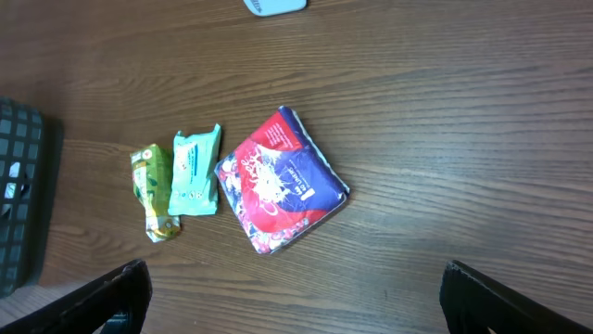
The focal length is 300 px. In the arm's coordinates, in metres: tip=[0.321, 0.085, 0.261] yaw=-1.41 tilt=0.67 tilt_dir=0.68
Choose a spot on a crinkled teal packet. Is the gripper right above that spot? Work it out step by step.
Crinkled teal packet: pixel (195, 189)
Where the gripper would land: (380, 227)
Offset right in the picture ≈ -0.250 m
Offset up in the picture ≈ 0.047 m
Picture right, in the arm's axes = (cos(yaw), sin(yaw)) = (cos(-1.41), sin(-1.41)) = (0.160, -0.987)
Picture up, in the arm's axes = (-sin(yaw), cos(yaw)) = (0.987, 0.160)
Move = offset right * picture right + offset up * picture up = -0.250 * (0.160, -0.987) + 0.047 * (0.987, 0.160) = (0.006, 0.254) m
Goal = tip + move = (0.321, 0.085) + (0.006, 0.254) = (0.327, 0.339) m
Distance to move = sqrt(0.006^2 + 0.254^2) = 0.254 m
Lined up (within 0.02 m)? 0.254 >= 0.02, so no
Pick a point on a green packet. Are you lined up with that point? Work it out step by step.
Green packet: pixel (151, 159)
Where the gripper would land: (380, 227)
Offset right in the picture ≈ -0.324 m
Offset up in the picture ≈ 0.092 m
Picture right, in the arm's axes = (cos(yaw), sin(yaw)) = (cos(-1.41), sin(-1.41)) = (0.160, -0.987)
Picture up, in the arm's axes = (-sin(yaw), cos(yaw)) = (0.987, 0.160)
Move = offset right * picture right + offset up * picture up = -0.324 * (0.160, -0.987) + 0.092 * (0.987, 0.160) = (0.039, 0.335) m
Goal = tip + move = (0.321, 0.085) + (0.039, 0.335) = (0.360, 0.420) m
Distance to move = sqrt(0.039^2 + 0.335^2) = 0.337 m
Lined up (within 0.02 m)? 0.337 >= 0.02, so no
